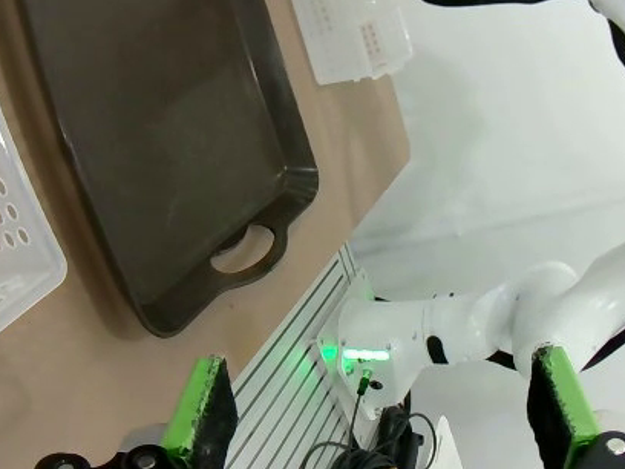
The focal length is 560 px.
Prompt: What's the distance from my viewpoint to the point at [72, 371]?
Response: roughly 30.4 cm

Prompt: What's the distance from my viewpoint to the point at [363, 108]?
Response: roughly 77.5 cm

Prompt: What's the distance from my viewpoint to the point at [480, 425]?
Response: roughly 154.0 cm

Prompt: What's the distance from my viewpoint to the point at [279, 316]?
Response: roughly 51.4 cm

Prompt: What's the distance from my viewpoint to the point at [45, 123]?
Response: roughly 30.8 cm

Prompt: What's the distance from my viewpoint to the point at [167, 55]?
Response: roughly 41.4 cm

